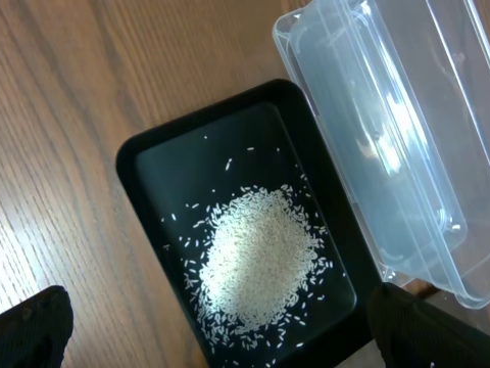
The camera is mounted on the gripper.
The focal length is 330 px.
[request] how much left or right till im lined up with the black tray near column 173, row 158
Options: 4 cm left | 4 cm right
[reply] 4 cm left
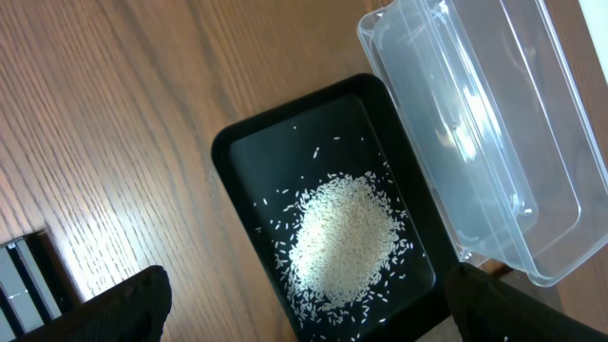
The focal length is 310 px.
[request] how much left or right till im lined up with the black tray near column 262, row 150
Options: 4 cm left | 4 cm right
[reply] 4 cm left
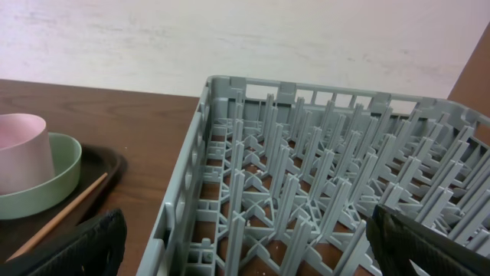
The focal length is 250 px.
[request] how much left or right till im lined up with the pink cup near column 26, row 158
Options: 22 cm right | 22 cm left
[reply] 22 cm left
